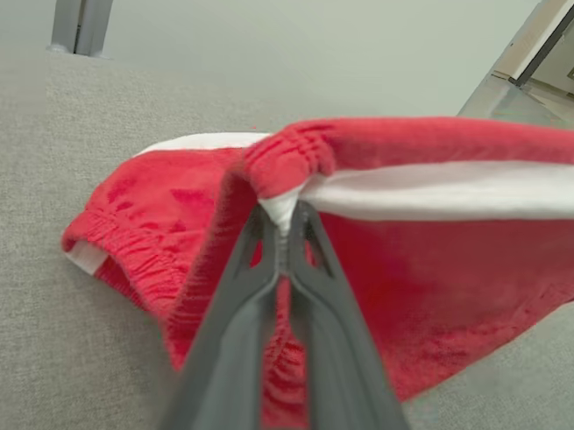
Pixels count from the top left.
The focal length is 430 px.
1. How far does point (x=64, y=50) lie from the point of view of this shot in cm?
63.9 cm
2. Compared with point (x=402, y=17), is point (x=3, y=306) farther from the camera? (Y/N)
N
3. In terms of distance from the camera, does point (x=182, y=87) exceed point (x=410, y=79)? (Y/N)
N
